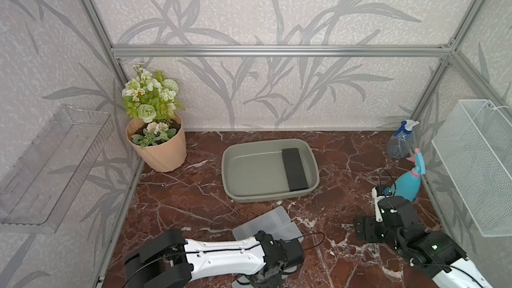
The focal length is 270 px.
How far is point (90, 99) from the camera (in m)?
0.891
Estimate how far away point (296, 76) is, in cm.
107.1
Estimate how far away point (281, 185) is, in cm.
104.9
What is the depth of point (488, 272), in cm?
83.2
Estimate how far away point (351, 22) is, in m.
0.916
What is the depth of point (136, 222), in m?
0.955
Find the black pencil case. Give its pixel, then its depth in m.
(294, 167), 1.093 m
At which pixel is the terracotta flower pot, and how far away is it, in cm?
(165, 157), 97.9 cm
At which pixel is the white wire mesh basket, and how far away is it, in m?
(509, 192), 0.619 m
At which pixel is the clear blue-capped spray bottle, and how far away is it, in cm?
(398, 146), 116.4 cm
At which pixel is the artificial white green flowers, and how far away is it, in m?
(150, 100), 0.924 m
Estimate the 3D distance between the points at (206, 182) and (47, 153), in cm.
49.7
